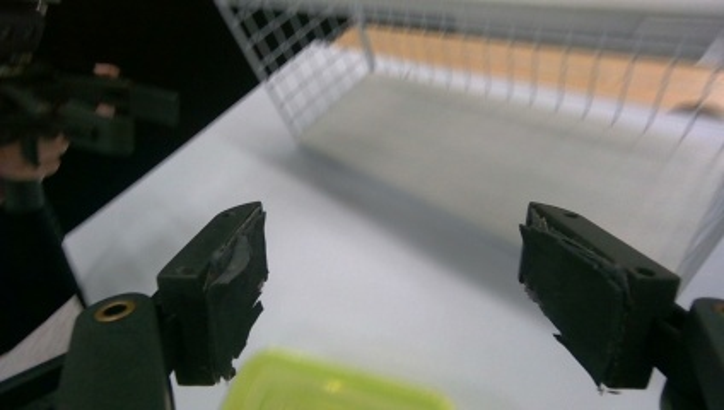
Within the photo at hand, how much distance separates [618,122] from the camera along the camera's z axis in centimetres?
33.1

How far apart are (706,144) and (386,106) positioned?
0.981ft

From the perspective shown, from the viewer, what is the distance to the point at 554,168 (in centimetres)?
32.2

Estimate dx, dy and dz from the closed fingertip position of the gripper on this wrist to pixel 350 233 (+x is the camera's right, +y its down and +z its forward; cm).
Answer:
(-1.9, 2.2, 25.6)

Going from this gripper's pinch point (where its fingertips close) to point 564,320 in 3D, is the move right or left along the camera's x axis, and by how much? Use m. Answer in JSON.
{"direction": "right", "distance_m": 0.035}

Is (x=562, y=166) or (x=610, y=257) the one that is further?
(x=562, y=166)

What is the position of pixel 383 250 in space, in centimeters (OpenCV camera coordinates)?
(2.0, 4.2, 34.3)

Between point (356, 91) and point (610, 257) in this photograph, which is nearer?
point (610, 257)

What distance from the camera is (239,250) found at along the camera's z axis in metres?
0.08

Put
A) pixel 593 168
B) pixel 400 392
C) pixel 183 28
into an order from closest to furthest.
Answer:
pixel 400 392 → pixel 593 168 → pixel 183 28

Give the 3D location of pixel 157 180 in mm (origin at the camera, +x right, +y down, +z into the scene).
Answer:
(-292, -35, 530)

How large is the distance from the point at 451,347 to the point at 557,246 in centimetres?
21.4

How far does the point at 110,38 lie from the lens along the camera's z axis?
928 millimetres

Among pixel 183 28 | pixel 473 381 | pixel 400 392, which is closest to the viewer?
pixel 400 392

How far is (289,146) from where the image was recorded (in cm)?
48.8

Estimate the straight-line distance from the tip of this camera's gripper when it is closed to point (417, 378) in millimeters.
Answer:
196

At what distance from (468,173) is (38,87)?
1.119 feet

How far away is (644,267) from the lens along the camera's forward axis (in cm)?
6.5

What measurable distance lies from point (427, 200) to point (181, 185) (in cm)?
34.6

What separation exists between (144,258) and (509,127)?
433 millimetres

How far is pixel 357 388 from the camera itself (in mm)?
225

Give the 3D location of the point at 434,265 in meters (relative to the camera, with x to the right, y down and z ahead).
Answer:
(0.062, 0.052, 0.317)

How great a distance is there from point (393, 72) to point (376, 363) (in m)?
0.37

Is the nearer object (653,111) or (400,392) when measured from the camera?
(400,392)

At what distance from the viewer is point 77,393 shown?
0.157ft

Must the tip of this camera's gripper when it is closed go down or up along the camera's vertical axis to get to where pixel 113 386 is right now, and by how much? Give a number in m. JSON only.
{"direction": "down", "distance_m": 0.018}

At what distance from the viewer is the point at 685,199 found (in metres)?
0.27
